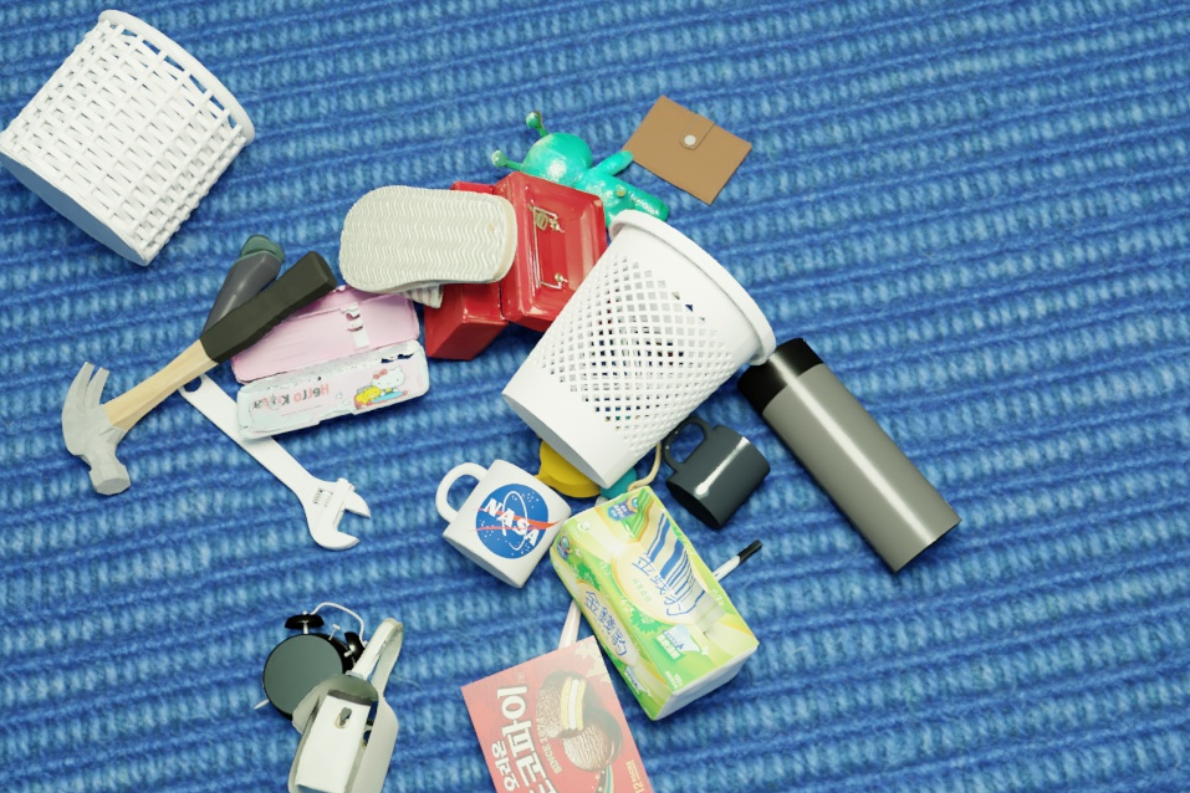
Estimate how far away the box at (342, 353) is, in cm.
119.1
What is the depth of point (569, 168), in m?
1.196
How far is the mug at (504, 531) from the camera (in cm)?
110.7
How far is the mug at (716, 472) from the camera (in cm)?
111.7
